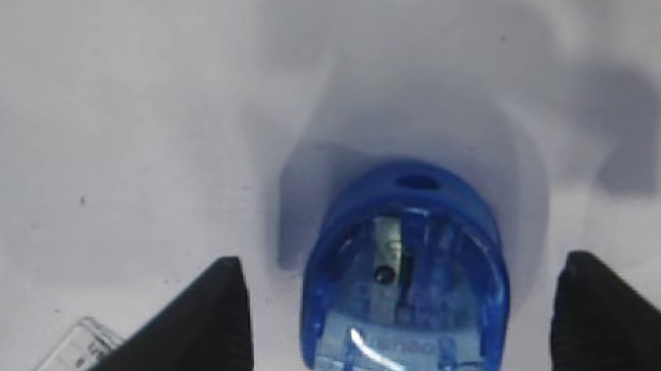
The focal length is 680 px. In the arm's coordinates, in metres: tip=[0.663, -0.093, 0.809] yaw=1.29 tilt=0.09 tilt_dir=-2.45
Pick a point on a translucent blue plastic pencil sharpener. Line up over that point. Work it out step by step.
Translucent blue plastic pencil sharpener: at (404, 295)
Where the gripper would land: (397, 273)
Offset right in the picture ≈ 0.002 m
Offset up in the picture ≈ -0.003 m
Picture right, in the arm's axes = (cos(yaw), sin(yaw)) = (cos(1.29), sin(1.29)) = (0.277, 0.961)
Picture up, in the arm's axes = (-sin(yaw), cos(yaw)) = (-0.961, 0.277)
Move = offset right × picture right + offset up × picture up = 0.002 × (0.277, 0.961) + (-0.003) × (-0.961, 0.277) = (0.003, 0.001) m
New position = tip + move = (0.663, -0.093) + (0.003, 0.001) = (0.666, -0.092) m
Length of the move = √(0.003² + 0.001²) = 0.003 m
Lined up to begin with (within 0.02 m)? 0.003 < 0.02, so yes
